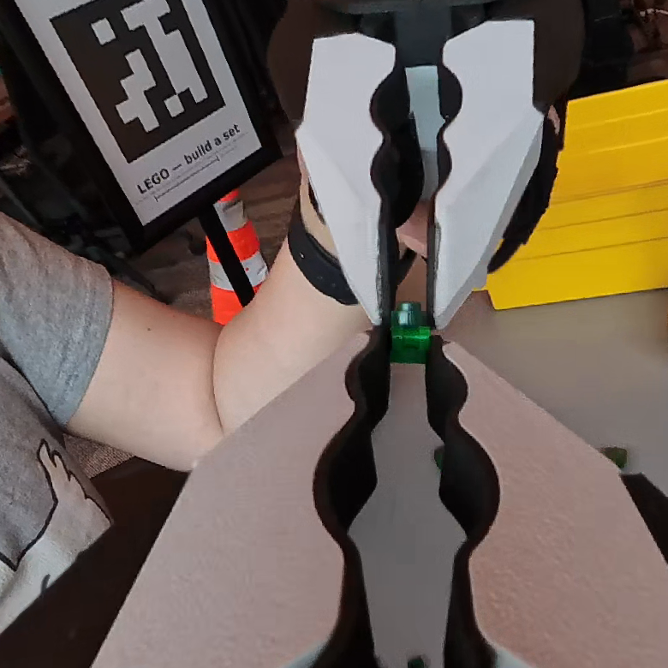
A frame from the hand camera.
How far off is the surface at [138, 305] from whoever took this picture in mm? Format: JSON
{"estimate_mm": 466}

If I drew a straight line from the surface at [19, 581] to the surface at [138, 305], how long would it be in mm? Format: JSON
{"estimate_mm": 176}

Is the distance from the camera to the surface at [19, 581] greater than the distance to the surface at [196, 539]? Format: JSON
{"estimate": true}

